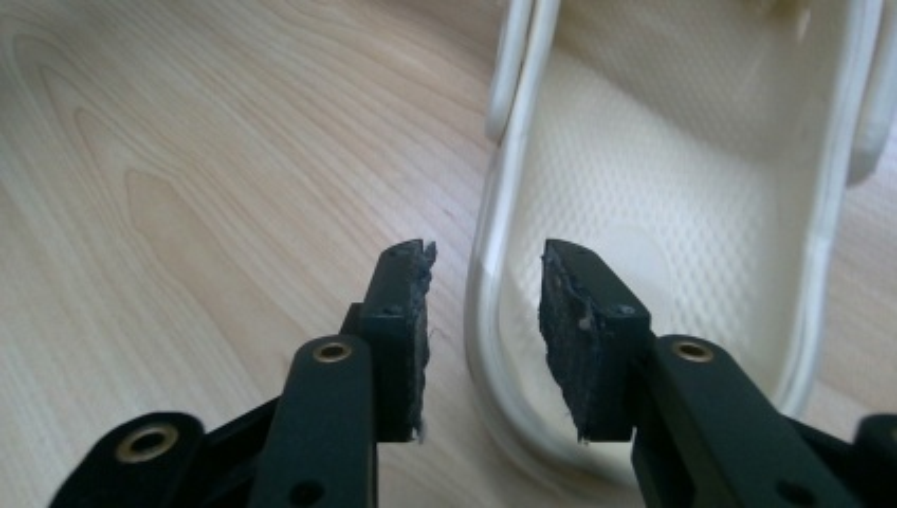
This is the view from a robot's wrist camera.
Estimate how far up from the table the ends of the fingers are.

I'd estimate 0.05 m.

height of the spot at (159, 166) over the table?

Its height is 0.00 m.

